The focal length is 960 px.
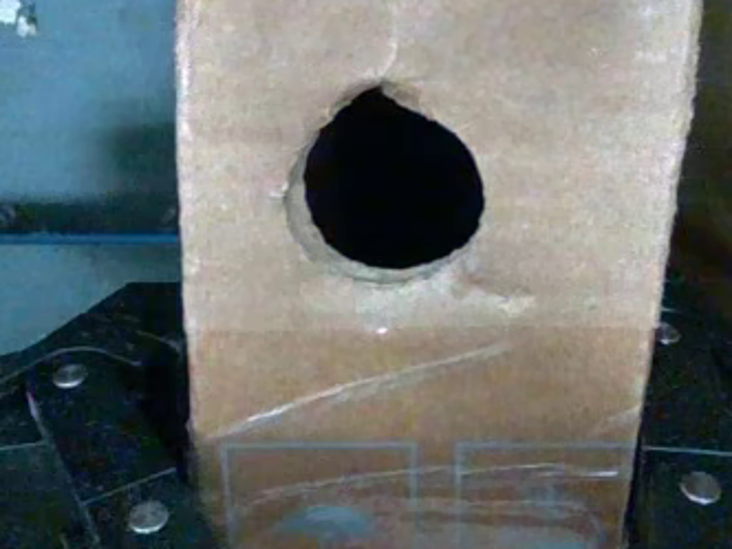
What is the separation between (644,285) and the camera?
0.307 feet

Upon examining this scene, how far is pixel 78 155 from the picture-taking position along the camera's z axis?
0.624ft

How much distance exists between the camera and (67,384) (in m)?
0.110

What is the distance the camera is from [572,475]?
0.103 metres

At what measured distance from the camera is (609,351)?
0.097m
